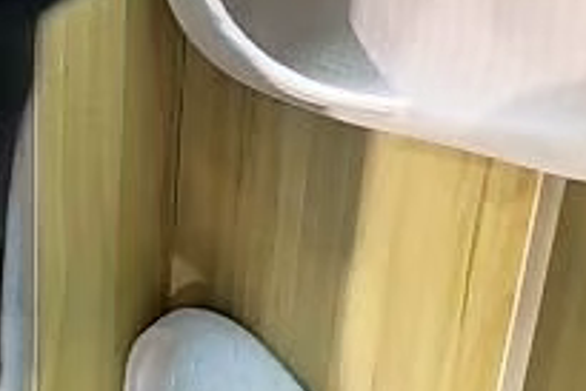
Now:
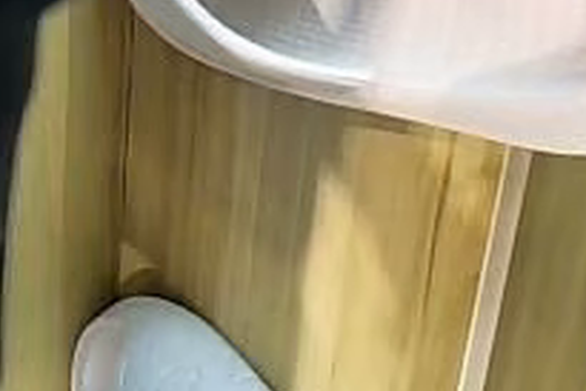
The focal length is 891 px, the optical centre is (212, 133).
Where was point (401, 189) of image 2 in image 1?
[439, 210]
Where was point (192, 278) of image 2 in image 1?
[240, 292]
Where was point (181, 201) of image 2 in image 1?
[226, 217]
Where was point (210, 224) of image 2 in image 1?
[254, 239]
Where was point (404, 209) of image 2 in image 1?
[441, 229]
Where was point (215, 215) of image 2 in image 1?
[259, 231]
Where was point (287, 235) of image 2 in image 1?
[328, 252]
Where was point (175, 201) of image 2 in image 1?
[221, 217]
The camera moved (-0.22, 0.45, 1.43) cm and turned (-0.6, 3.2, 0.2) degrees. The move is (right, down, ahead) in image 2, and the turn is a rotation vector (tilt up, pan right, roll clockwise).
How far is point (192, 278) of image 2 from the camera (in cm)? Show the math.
Same point in image 1: (240, 292)
Lens distortion: small
Without the rotation = (240, 292) rotated by (0.6, -3.2, -0.2) degrees = (191, 282)
Disparity in y = 282 - 278 = 4 px, too small to triangulate
Depth by eye ≈ 39.7 cm
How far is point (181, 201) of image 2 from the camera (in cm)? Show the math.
Same point in image 1: (226, 217)
Lens distortion: small
Without the rotation = (226, 217) rotated by (0.6, -3.2, -0.2) degrees = (177, 208)
Disparity in y = 208 - 201 = 7 px, too small to triangulate
Depth by eye ≈ 39.7 cm
